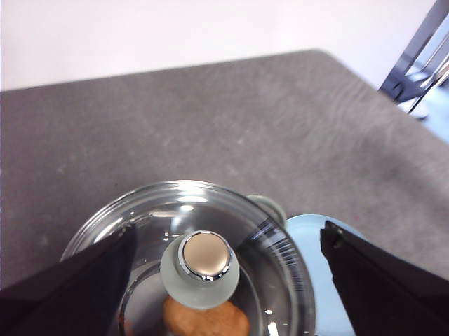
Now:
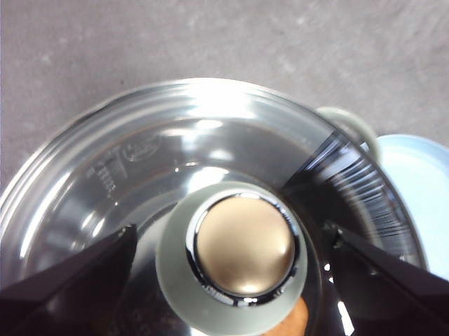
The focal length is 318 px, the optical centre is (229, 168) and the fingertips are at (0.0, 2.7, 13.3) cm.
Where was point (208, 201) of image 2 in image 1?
[187, 236]
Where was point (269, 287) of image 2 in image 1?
[218, 271]
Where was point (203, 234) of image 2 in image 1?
[186, 249]
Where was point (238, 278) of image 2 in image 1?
[203, 267]
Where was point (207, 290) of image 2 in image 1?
[189, 275]
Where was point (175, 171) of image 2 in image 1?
[164, 240]
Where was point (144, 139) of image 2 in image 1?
[146, 216]
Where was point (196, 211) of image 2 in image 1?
[182, 240]
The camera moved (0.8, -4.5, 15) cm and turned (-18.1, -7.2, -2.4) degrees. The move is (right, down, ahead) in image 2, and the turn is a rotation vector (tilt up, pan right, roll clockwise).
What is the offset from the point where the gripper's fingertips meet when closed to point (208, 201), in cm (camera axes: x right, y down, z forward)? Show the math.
Same point in image 1: (187, 236)
Lens distortion: small
Corrected for the turn = (187, 236) rotated by (18.1, 7.2, 2.4) degrees = (227, 133)
Disparity in y = 133 - 201 = -68 px
Pixels from centre = 133 - 168 = -35 px
Depth = (focal length × move down - pixels from centre × move ahead) / disparity = (318 × (-4.5) - (-35) × 15) / (-68) = (-1431 - (-525)) / (-68) = -906 / (-68) = 13.3 cm
Right of the camera = (x - centre x) × depth / focal length = (208 - 229) × 13.3 / 318 = -0.9 cm
Down from the camera = (y - centre y) × depth / focal length = (201 - 168) × 13.3 / 318 = 1.4 cm
From the fingertips = (right, down, depth) - fingertips = (-0.9, 1.4, 13.3) - (0.0, 2.7, 13.3) = (-0.9, -1.3, 0.0) cm
Between the fingers? maybe
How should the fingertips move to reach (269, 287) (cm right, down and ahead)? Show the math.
Same point in image 1: (218, 271)
Lens distortion: small
Corrected for the turn = (218, 271) rotated by (18.1, 7.2, 2.4) degrees = (256, 168)
Disparity in y = 168 - 287 = -119 px
Pixels from centre = 168 - 168 = 0 px
Depth = (focal length × move down - pixels from centre × move ahead) / disparity = (318 × (-4.5) - 0 × 15) / (-119) = (-1431 - 0) / (-119) = -1431 / (-119) = 12.0 cm
Right of the camera = (x - centre x) × depth / focal length = (269 - 229) × 12.0 / 318 = 1.5 cm
Down from the camera = (y - centre y) × depth / focal length = (287 - 168) × 12.0 / 318 = 4.5 cm
From the fingertips = (right, down, depth) - fingertips = (1.5, 4.5, 12.0) - (0.0, 2.7, 13.3) = (1.5, 1.8, -1.3) cm
Between the fingers? maybe
